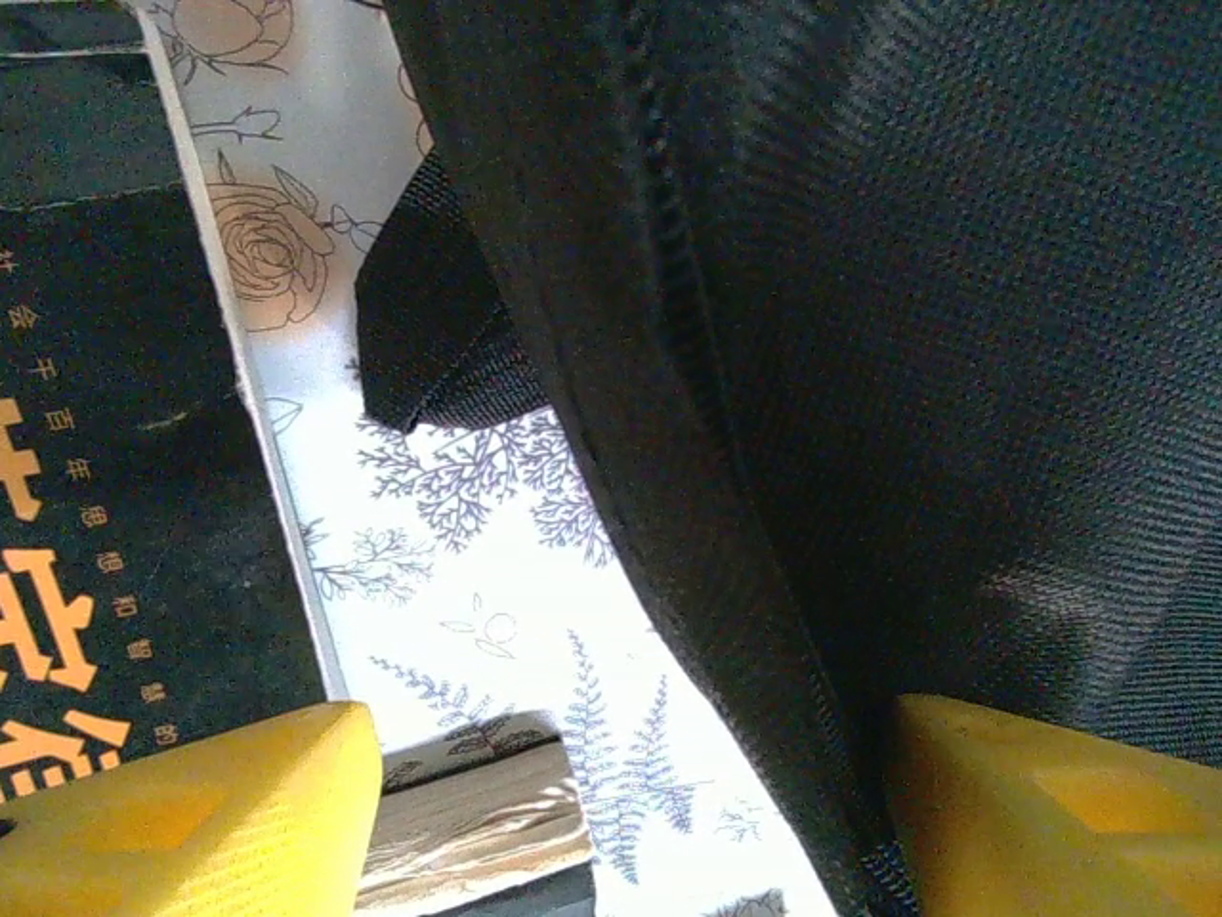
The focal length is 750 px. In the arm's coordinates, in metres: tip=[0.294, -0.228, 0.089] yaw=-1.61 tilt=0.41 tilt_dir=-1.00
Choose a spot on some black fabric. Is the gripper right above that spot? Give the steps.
Black fabric: at (860, 277)
Spot straight below the gripper: (515, 548)
Offset right in the image: about 0.024 m
Offset up in the image: about 0.055 m
Image right, in the arm's axes = (cos(yaw), sin(yaw)) = (cos(-1.61), sin(-1.61)) = (-0.039, -0.999)
Image up, in the arm's axes = (-sin(yaw), cos(yaw)) = (0.999, -0.039)
Move = offset right * image right + offset up * image up = 0.024 * (-0.039, -0.999) + 0.055 * (0.999, -0.039) = (0.054, -0.026) m
Goal = tip + move = (0.294, -0.228) + (0.054, -0.026) = (0.348, -0.254) m
Distance to move = sqrt(0.054^2 + (-0.026)^2) = 0.060 m
Lined up (within 0.02 m)? 0.060 >= 0.02, so no
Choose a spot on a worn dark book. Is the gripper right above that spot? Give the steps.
Worn dark book: at (155, 621)
Spot straight below the gripper: (515, 548)
Offset right in the image: about -0.066 m
Offset up in the image: about 0.000 m
Image right, in the arm's axes = (cos(yaw), sin(yaw)) = (cos(-1.61), sin(-1.61)) = (-0.039, -0.999)
Image up, in the arm's axes = (-sin(yaw), cos(yaw)) = (0.999, -0.039)
Move = offset right * image right + offset up * image up = -0.066 * (-0.039, -0.999) + 0.000 * (0.999, -0.039) = (0.003, 0.066) m
Goal = tip + move = (0.294, -0.228) + (0.003, 0.066) = (0.297, -0.162) m
Distance to move = sqrt(0.003^2 + 0.066^2) = 0.066 m
Lined up (within 0.02 m)? 0.066 >= 0.02, so no
